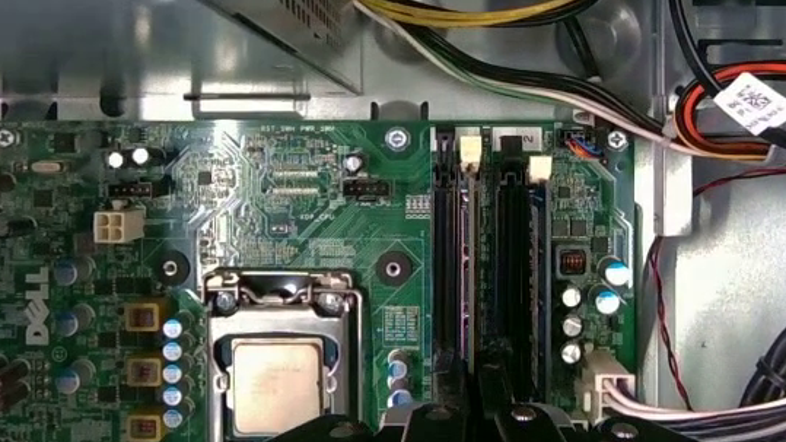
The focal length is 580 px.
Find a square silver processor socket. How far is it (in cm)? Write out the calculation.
Pixel: (276, 394)
Edge pixels: (229, 388), (322, 385)
Size in pixels = √((322 - 229)² + (388 - 385)²) = 93 px
Actual size ≈ 3.1 cm
Depth = focal length × actual size / size in pixels = 580 × 3.1 / 93 = 19.3 cm
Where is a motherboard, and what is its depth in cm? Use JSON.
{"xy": [191, 289], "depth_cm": 19.3}
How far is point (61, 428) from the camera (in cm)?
19.3
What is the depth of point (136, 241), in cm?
19.3
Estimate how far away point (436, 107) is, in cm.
20.1
